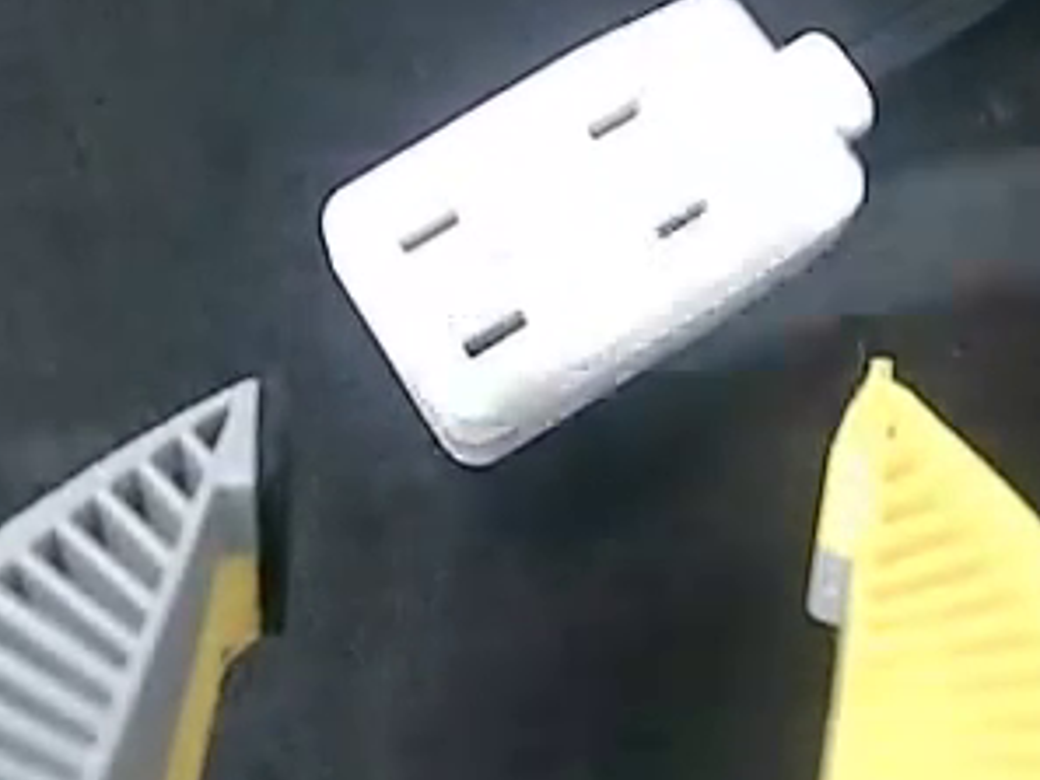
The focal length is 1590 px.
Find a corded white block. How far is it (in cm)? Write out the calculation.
Position in the image: (583, 222)
Edge pixels: (383, 345), (852, 64)
Span in the image = √((852 - 383)² + (345 - 64)²) = 547 px
Real span ≈ 5.6 cm
Distance from the camera = focal length · real span / span in the image = 1590 · 5.6 / 547 = 16.3 cm
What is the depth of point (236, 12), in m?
0.18
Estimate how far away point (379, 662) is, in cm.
16.4
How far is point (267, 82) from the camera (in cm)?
18.2
